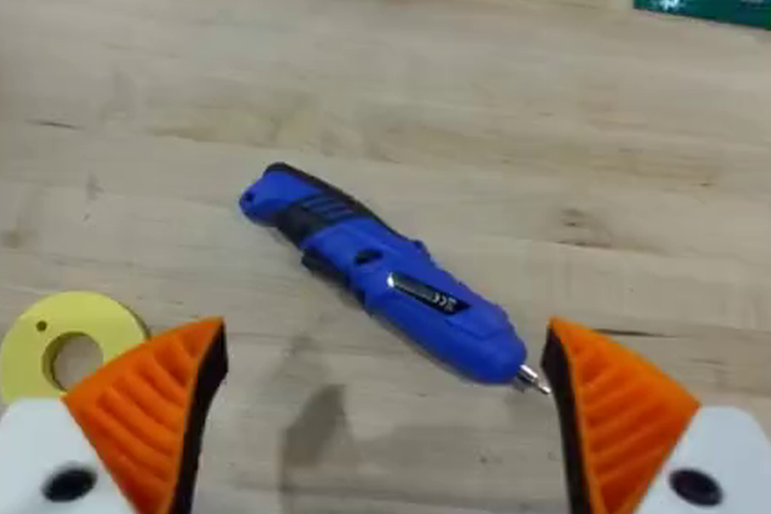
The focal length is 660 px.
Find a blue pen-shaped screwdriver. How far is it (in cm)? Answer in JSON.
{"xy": [385, 295], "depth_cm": 40.5}
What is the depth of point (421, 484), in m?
0.418
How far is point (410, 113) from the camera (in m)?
0.478
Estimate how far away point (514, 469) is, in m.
0.424
